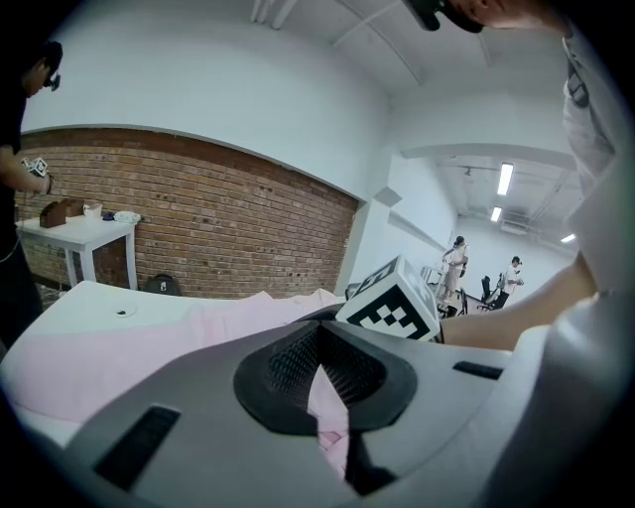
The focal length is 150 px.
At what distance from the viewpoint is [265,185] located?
3.810ft

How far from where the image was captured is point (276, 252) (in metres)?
1.38

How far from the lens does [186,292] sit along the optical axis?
100.7 cm

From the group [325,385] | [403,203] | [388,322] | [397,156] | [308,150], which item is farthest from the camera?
[403,203]

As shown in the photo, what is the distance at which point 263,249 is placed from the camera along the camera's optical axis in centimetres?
130.7

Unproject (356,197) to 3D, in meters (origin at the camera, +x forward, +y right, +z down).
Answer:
(1.618, 0.444, -0.579)

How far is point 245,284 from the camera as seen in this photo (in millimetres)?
1294

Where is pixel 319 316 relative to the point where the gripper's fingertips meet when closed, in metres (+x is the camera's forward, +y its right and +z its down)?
(0.103, -0.004, 0.047)

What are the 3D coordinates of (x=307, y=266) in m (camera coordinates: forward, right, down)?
(1.617, -0.113, 0.190)

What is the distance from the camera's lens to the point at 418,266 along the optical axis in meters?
3.44

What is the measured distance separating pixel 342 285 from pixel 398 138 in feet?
6.40

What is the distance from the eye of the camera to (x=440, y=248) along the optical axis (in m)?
4.15

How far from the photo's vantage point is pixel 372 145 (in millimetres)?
1485

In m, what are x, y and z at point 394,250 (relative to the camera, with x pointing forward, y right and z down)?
(2.542, 1.394, 0.029)

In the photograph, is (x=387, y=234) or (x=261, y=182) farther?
(x=387, y=234)

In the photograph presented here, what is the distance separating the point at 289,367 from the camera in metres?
0.07

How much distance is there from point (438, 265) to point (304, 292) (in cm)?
511.9

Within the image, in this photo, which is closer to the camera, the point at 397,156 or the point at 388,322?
the point at 388,322

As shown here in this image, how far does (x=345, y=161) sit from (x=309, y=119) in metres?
0.53

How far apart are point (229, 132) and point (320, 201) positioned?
3.302 feet

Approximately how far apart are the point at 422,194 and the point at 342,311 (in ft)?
10.65

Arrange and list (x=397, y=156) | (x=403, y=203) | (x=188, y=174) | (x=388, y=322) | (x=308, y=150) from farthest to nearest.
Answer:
1. (x=403, y=203)
2. (x=397, y=156)
3. (x=308, y=150)
4. (x=188, y=174)
5. (x=388, y=322)

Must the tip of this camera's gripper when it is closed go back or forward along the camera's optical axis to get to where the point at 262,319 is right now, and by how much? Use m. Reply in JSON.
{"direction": "forward", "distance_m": 0.197}

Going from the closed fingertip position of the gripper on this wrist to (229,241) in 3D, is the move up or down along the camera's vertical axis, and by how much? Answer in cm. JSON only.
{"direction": "up", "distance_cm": 11.4}

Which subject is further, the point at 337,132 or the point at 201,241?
the point at 337,132

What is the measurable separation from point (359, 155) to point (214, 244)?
1.65m

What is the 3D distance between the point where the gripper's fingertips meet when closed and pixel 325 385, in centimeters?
18.4
